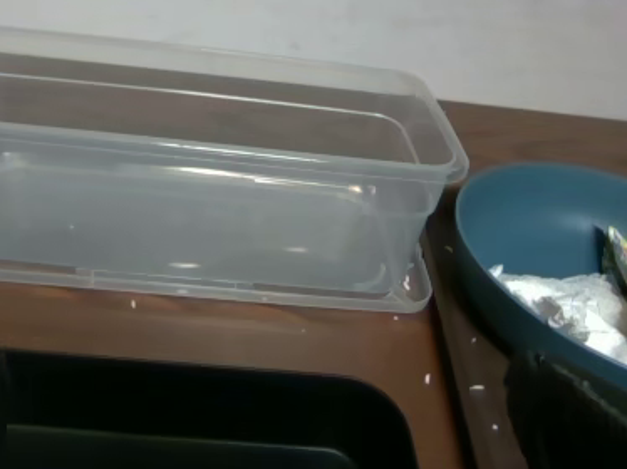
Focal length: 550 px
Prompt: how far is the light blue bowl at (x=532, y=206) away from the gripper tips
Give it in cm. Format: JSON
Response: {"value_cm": 37.3}

